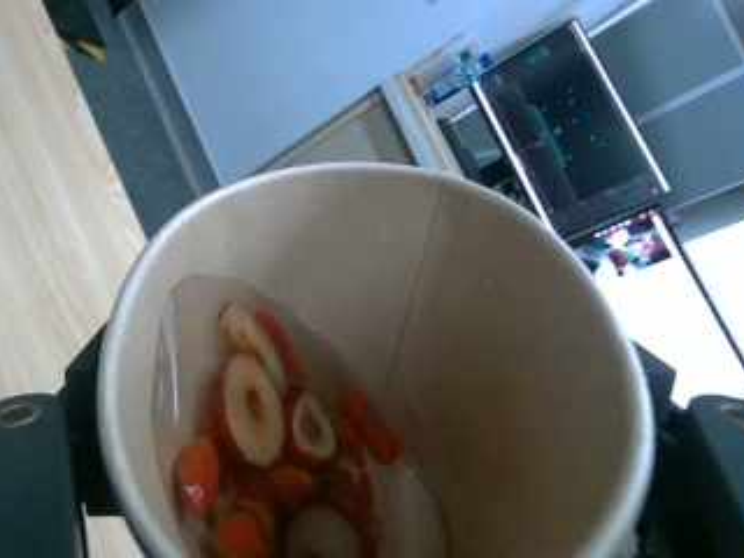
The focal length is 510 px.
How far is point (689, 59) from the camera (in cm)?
168.4
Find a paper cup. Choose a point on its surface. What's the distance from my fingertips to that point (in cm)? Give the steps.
Where the fingertips would meet: pixel (340, 308), depth ≈ 11.2 cm
Paper cup: pixel (494, 289), depth ≈ 9.5 cm
Forward = object depth - fingertip depth = 9.5 - 11.2 = -1.7 cm
Right of the fingertips ≈ 2.7 cm
Down from the fingertips ≈ -0.5 cm
Distance = √(forward² + right² + down²) = √((-1.7)² + 2.7² + (-0.5)²) = 3.2 cm
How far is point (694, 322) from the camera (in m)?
1.410
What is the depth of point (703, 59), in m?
1.669
